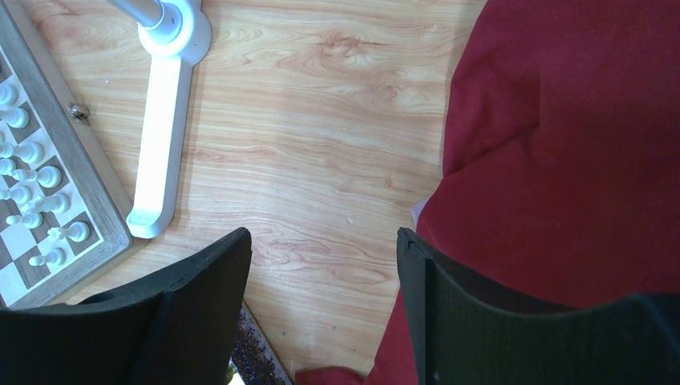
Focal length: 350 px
Prompt: how far away is pixel <355, 53> from the camera in this shot
Response: 29.8cm

Prompt: Let me know the depth of pixel <37, 62>.
Response: 32.7cm

Prompt: distance camera pixel <445, 70>
Response: 28.5cm

Prompt: What's the distance to pixel <155, 116> from the camera position?
Response: 30.7cm

